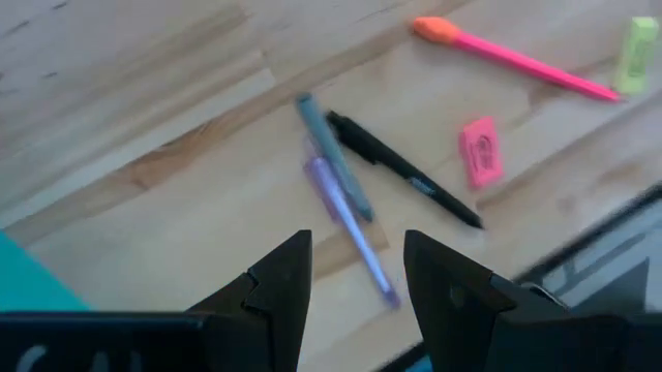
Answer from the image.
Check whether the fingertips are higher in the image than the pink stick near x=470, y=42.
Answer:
no
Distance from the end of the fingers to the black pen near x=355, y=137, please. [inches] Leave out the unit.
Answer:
3.6
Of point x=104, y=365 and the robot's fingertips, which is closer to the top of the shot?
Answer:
the robot's fingertips
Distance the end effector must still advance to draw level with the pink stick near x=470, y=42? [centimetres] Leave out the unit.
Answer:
10.7
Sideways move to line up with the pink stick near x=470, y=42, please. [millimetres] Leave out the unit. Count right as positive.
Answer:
66
